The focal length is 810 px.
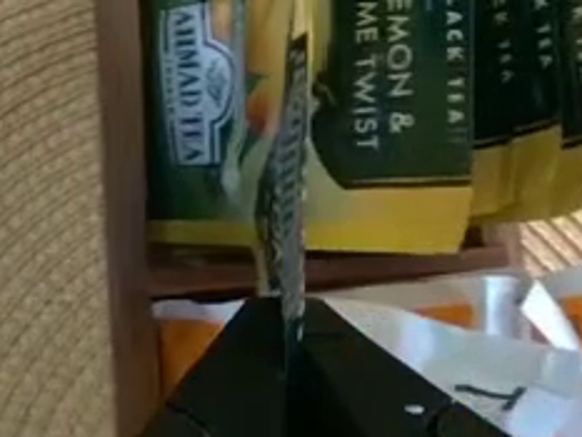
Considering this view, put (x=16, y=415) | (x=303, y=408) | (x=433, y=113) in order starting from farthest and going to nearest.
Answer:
(x=16, y=415)
(x=433, y=113)
(x=303, y=408)

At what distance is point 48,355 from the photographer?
0.614 feet

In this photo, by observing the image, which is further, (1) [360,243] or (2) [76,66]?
(2) [76,66]

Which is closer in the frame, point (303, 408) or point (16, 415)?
point (303, 408)

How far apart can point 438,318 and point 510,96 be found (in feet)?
0.12

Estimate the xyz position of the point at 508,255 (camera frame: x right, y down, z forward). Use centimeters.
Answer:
(3.8, 0.7, 14.6)

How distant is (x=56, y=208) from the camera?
19.2 centimetres

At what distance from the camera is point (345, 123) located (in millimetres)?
138

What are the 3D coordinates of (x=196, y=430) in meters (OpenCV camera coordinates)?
(-0.008, 0.018, 0.069)

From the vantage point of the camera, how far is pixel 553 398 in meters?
0.13

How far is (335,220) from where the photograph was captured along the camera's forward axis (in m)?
0.14

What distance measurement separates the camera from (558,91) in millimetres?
134

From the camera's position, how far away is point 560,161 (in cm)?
13.5

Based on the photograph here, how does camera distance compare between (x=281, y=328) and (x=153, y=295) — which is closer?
(x=281, y=328)

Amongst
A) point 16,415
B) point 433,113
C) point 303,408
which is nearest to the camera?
point 303,408

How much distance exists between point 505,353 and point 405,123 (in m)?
0.04

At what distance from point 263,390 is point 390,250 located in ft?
0.21

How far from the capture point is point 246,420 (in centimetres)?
7.1

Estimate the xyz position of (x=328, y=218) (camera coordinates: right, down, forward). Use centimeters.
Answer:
(0.6, 0.0, 13.8)

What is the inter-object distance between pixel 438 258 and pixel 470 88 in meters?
0.03

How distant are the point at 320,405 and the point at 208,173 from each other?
64mm

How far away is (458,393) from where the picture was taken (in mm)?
129
